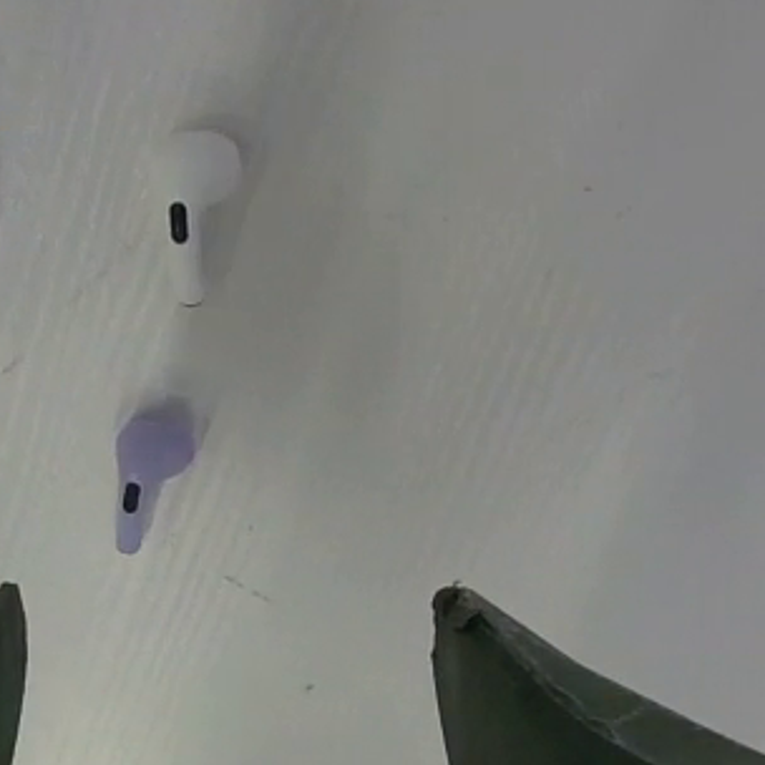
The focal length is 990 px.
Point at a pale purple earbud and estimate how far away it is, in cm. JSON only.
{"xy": [159, 436], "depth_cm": 20.7}
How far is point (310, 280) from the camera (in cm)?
19.7
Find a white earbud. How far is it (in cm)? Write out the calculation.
Position in the image: (200, 164)
Opposite edges: (197, 132), (197, 303)
Apparent span = 303 - 132 = 171 px
Physical span ≈ 3.2 cm
Depth = focal length · physical span / apparent span = 990 · 3.2 / 171 = 18.5 cm
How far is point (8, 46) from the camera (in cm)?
17.3
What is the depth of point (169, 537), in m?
0.22
